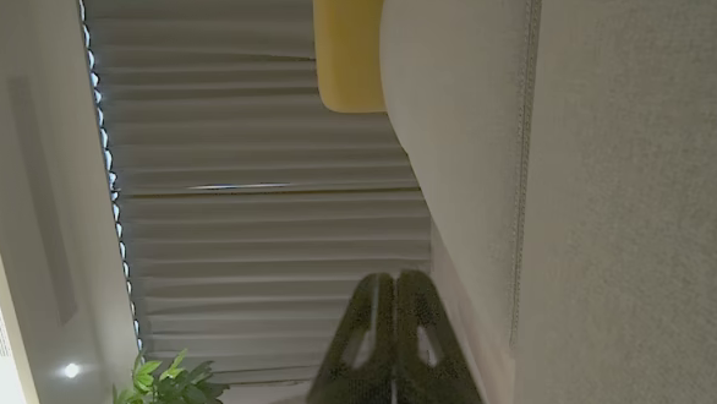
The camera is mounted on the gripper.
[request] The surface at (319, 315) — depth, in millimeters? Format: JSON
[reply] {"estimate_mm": 4290}
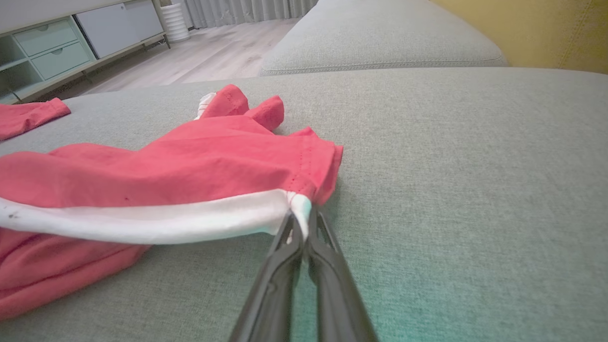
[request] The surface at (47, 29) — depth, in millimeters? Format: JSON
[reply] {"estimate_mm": 1619}
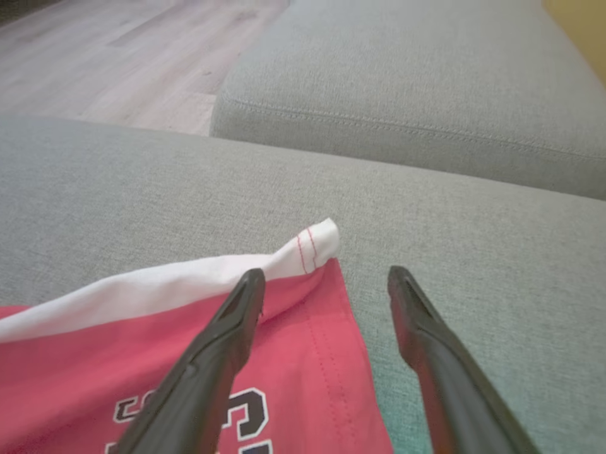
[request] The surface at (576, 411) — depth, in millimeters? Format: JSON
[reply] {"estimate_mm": 115}
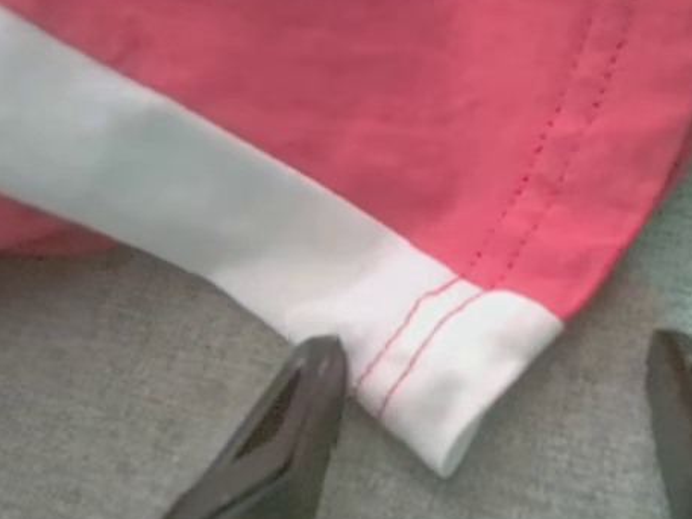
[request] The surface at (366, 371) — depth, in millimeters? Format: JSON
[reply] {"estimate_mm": 104}
